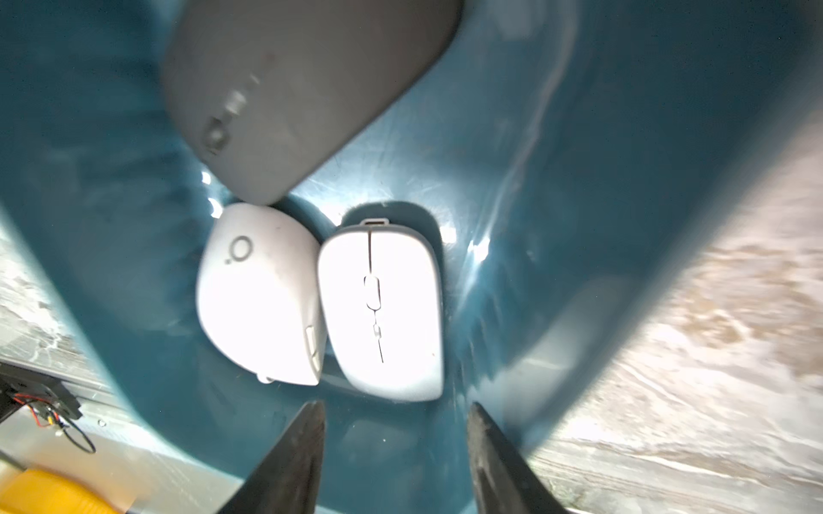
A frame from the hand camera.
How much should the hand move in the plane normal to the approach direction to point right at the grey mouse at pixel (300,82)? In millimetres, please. 29 millimetres left and 92 millimetres up
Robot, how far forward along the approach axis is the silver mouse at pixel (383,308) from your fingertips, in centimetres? 4.1 centimetres
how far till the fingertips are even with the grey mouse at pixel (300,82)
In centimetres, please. 3.7 centimetres
